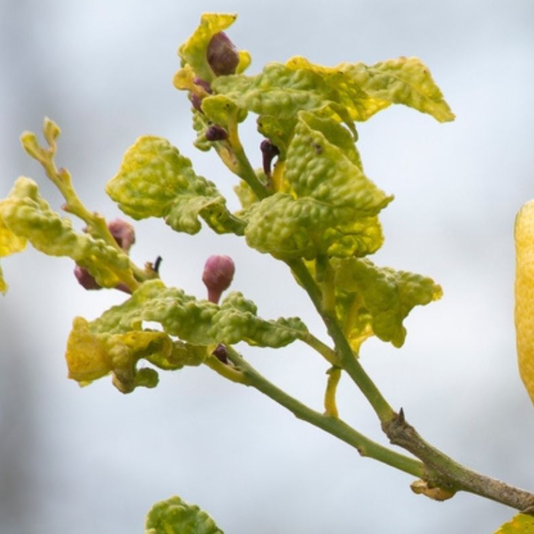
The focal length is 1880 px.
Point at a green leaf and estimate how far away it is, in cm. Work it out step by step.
Location: (161, 347)
Edges: (66, 349), (297, 319)
Apparent size = sqrt((297 - 66)^2 + (349 - 319)^2) = 233 px
True size ≈ 4.6 cm
Depth = focal length * true size / apparent size = 1880 * 4.6 / 233 = 37.1 cm
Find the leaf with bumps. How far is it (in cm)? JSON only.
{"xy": [47, 239], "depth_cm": 38.0}
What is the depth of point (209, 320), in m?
0.372
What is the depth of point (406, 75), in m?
0.384
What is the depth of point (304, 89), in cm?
38.1
